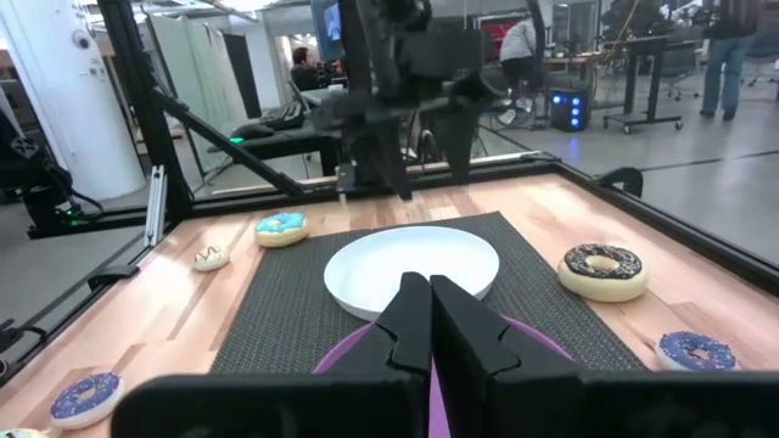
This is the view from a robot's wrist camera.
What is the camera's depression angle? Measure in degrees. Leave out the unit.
23
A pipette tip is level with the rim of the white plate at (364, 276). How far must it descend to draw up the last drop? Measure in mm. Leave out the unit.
19
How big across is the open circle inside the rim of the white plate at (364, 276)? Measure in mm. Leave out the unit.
183
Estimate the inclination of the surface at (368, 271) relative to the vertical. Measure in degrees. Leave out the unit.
88
